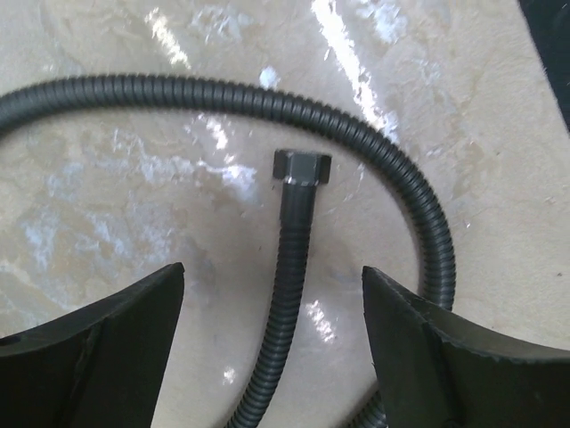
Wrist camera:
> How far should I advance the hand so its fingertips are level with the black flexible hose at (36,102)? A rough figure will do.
2 inches
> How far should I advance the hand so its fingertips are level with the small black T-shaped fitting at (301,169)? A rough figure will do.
1 inch
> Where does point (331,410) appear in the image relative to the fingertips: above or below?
Below
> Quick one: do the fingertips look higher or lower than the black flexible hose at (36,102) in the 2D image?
Lower
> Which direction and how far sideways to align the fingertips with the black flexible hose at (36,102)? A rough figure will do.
Left by 4 inches
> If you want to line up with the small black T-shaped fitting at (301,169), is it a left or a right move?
Right
